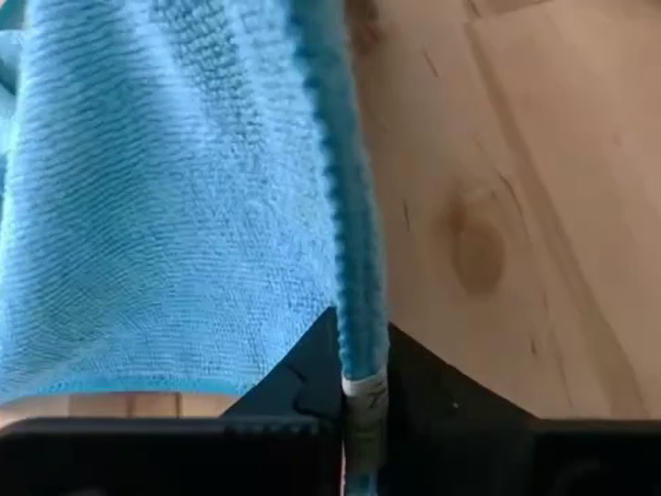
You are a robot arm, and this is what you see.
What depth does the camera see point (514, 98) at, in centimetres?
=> 17.5 centimetres
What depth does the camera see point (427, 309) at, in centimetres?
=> 15.1 centimetres
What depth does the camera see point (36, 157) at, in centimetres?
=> 12.5 centimetres
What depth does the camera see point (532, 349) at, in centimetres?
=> 14.2 centimetres
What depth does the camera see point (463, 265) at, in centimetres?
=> 15.5 centimetres
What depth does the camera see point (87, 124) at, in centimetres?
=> 12.1 centimetres
